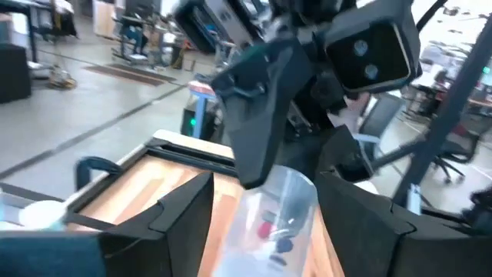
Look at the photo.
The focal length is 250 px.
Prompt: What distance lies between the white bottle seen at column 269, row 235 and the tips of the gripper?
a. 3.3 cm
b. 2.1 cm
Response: b.

